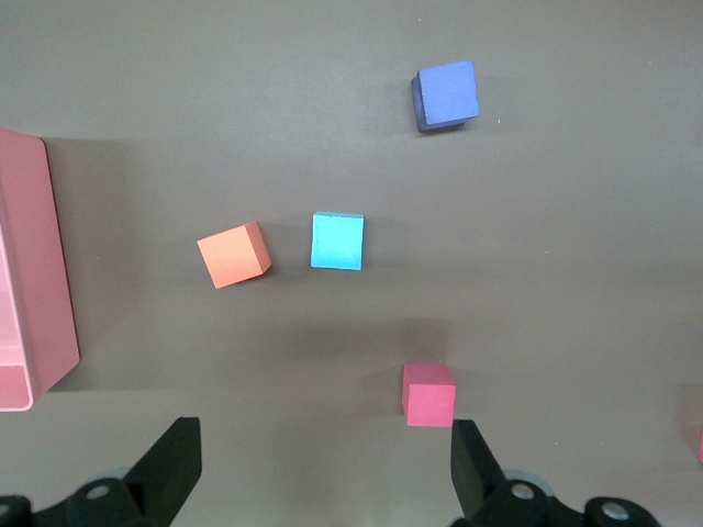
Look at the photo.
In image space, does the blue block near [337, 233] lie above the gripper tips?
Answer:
yes
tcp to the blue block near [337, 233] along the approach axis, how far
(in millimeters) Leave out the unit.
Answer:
332
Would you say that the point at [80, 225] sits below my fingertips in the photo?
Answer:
no
